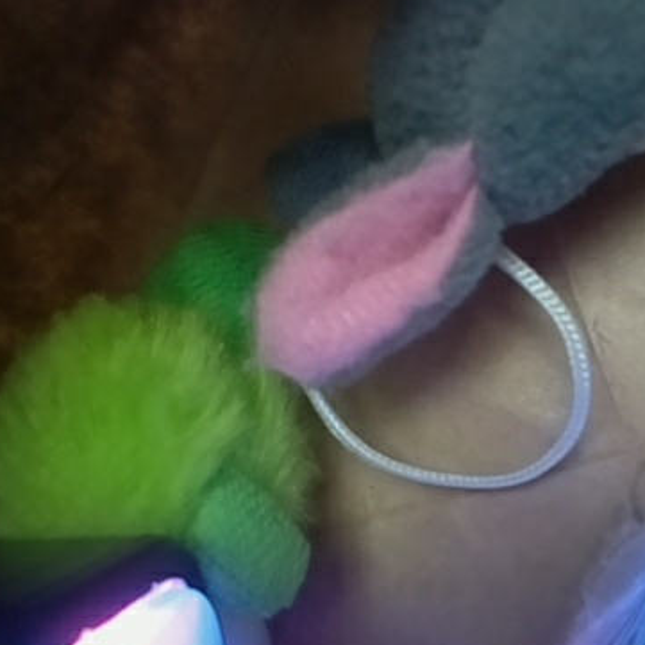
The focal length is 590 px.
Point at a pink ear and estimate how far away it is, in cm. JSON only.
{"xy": [370, 267], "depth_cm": 6.7}
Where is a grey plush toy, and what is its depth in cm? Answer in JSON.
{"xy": [556, 61], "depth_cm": 5.8}
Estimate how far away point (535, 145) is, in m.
0.061
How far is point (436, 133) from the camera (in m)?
0.063
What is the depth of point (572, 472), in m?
0.081
